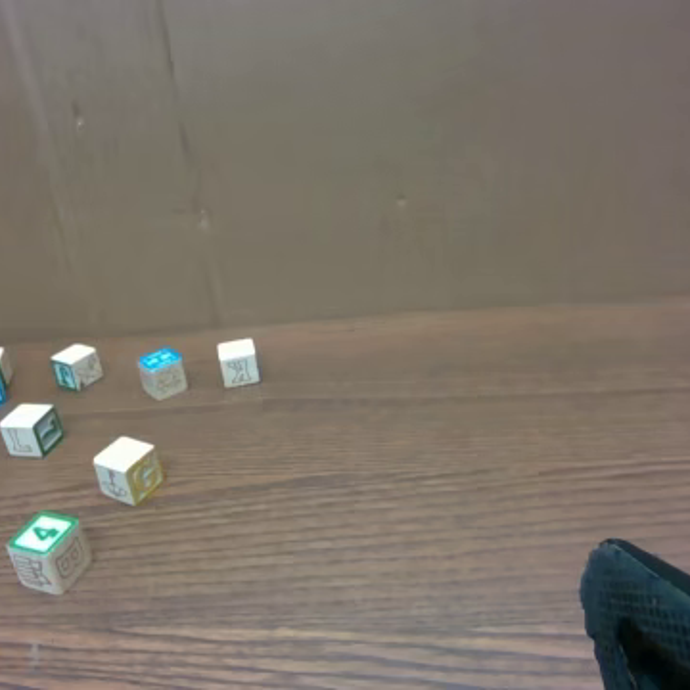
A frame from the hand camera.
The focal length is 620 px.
Give me the fingertip distance to the white block @ 129,472.
0.319m.
How far do the fingertips need to slide left or right to match up with the white teal-sided wooden cube @ 48,547?
0.130m to the left.
Along the approach vector, what's the offset from the TCP to the white teal-sided wooden cube @ 48,547?
0.186m.
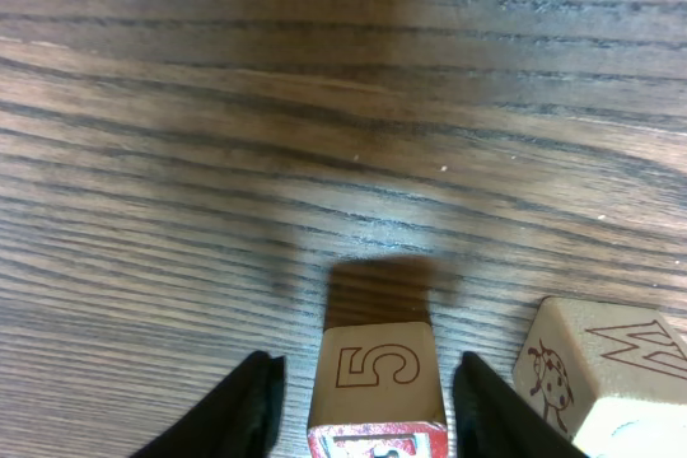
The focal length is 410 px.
Give me the fingertip distance to the white teal-sided wooden cube @ 615,381.
0.054m.
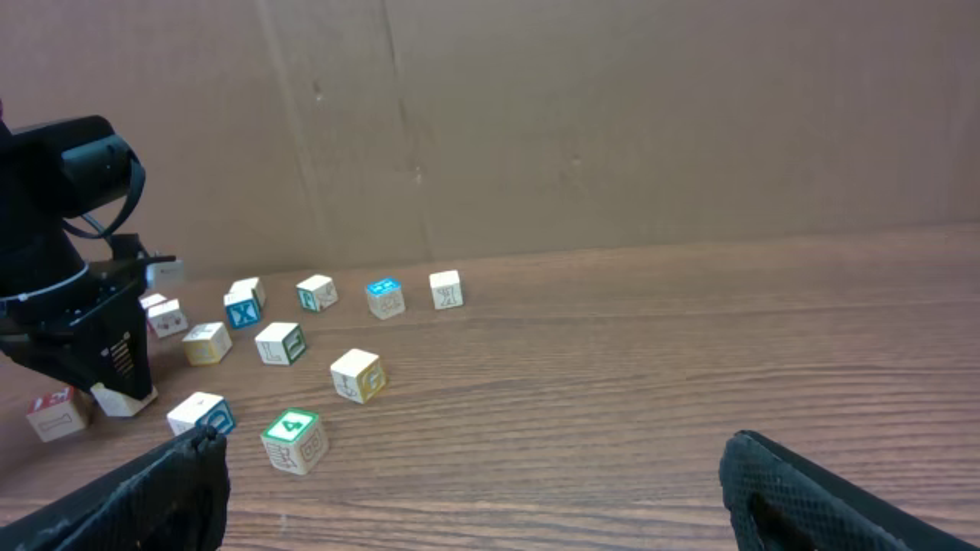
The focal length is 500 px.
Give me the fingertip distance to the white teal-sided wooden cube @ 294,436.
0.283m.
